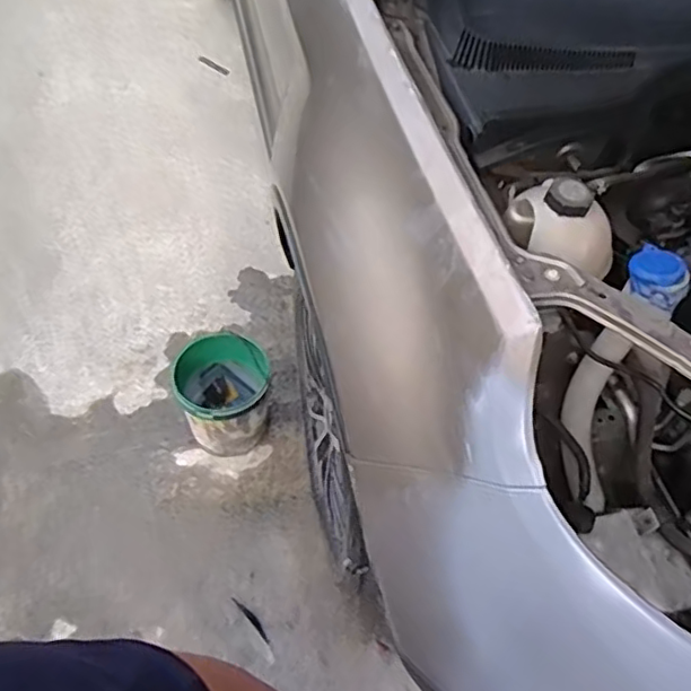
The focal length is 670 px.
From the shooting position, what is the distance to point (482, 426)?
70.9 cm

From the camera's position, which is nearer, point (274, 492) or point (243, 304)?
point (274, 492)

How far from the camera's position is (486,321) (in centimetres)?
69.1

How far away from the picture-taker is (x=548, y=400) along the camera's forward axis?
3.033ft

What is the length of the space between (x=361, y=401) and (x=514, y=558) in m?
0.262

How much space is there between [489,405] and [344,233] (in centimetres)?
35.0

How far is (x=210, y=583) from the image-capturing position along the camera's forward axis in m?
1.405

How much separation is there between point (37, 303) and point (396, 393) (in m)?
1.338

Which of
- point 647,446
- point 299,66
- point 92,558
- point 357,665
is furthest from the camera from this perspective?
point 92,558

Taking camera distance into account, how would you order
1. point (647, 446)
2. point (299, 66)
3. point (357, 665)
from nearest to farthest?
point (647, 446) < point (299, 66) < point (357, 665)

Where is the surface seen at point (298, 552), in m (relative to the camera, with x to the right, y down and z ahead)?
(-0.101, 0.446, 1.432)

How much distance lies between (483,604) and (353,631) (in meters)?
0.600

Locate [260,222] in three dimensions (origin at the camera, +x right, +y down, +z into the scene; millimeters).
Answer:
(-268, -385, 2092)

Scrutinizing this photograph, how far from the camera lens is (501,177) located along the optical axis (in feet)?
2.911

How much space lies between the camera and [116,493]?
151.2 centimetres

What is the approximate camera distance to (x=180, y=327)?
5.885ft

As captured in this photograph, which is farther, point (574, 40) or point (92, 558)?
point (92, 558)

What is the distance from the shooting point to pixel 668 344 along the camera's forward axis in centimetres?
67.0

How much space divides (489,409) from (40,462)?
3.994 feet

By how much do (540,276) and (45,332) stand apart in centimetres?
141.9

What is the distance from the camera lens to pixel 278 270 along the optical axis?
74.82 inches

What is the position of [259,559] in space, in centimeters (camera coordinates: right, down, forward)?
(-18.6, 46.0, 143.0)

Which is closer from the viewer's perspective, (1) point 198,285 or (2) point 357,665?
(2) point 357,665
